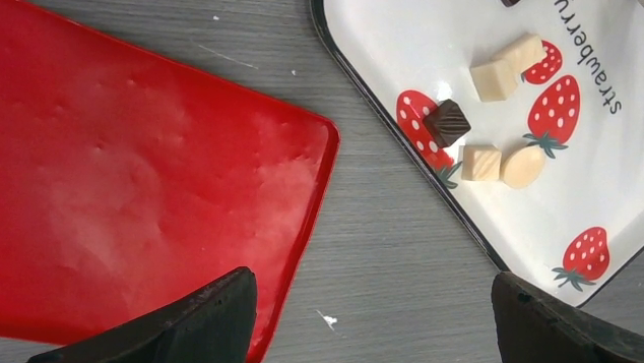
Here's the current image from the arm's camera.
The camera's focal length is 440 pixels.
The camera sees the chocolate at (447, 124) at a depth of 31.2 cm.
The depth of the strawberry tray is 30.0 cm.
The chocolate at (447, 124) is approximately 2.7 cm in width.
